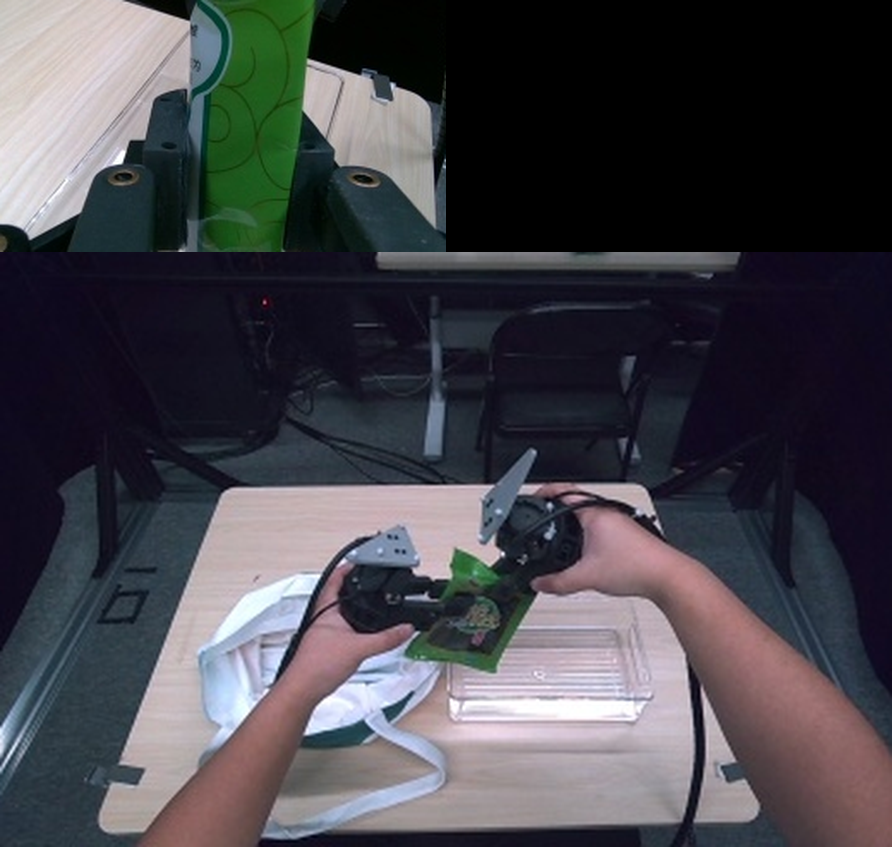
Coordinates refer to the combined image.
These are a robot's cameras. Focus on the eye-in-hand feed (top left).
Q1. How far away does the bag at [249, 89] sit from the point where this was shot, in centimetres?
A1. Maybe 7.5 cm.

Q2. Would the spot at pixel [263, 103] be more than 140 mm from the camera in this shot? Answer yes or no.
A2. No.

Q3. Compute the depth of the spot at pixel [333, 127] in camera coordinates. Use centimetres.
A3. Somewhere near 41.8 cm.

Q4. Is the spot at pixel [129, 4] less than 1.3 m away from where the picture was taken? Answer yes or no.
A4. Yes.

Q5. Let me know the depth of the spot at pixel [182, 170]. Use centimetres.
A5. Looks like 8.3 cm.

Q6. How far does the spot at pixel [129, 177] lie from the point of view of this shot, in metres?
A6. I'd say 0.077 m.

